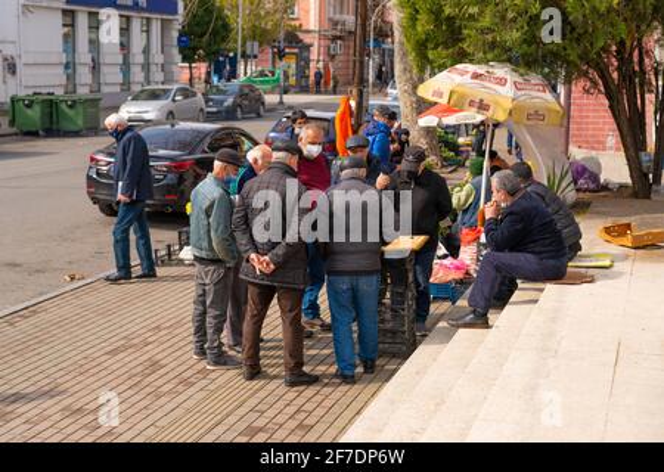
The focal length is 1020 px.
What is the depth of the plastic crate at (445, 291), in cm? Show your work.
Edges: (429, 293), (458, 293)
True span ~ 29.2 cm
Span in pixels = 458 - 429 = 29 px
Depth = focal length * true span / span in pixels = 1020 * 29.2 / 29 = 1027.0 cm
